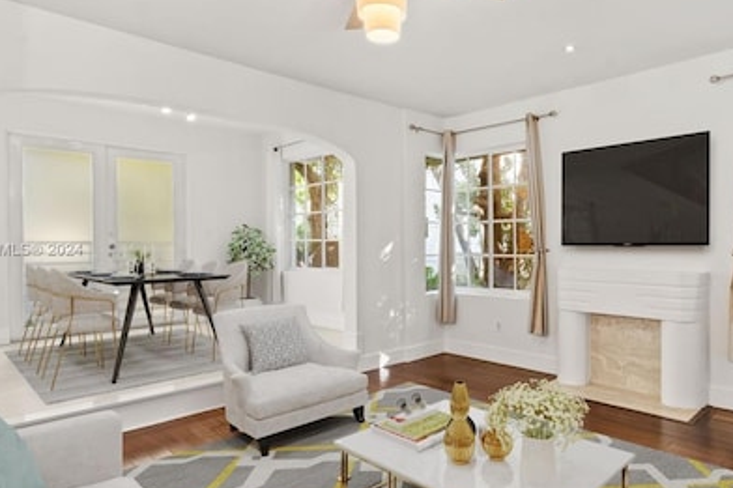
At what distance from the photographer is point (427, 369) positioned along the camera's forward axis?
4.96 meters

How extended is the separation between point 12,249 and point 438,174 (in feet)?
16.7

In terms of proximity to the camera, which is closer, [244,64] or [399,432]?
[399,432]

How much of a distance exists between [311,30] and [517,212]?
2.75 metres

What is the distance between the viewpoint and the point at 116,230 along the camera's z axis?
23.9ft

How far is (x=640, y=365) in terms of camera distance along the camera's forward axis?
12.5ft

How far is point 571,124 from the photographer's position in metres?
4.45

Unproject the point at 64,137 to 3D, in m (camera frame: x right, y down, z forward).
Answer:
(-3.61, -1.30, 6.80)

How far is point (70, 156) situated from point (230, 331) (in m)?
4.73

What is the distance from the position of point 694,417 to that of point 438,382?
6.83 ft

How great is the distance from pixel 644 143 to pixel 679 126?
0.96 feet

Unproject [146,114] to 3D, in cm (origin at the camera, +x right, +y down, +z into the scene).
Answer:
(-287, -173, 729)

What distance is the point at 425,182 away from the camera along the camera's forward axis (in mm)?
5559

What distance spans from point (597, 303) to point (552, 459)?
2487 mm

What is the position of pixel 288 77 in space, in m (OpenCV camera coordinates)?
(-0.62, -1.42, 4.44)

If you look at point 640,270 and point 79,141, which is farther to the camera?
point 79,141

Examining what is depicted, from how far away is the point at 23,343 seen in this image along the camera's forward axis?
19.7 ft

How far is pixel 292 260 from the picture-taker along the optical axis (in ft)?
26.2

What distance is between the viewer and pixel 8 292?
6513mm

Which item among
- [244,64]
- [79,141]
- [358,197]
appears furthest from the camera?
[79,141]

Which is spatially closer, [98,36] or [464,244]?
[98,36]

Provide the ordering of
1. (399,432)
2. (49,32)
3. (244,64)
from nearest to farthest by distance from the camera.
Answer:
(399,432) < (49,32) < (244,64)

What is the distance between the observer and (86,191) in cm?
708
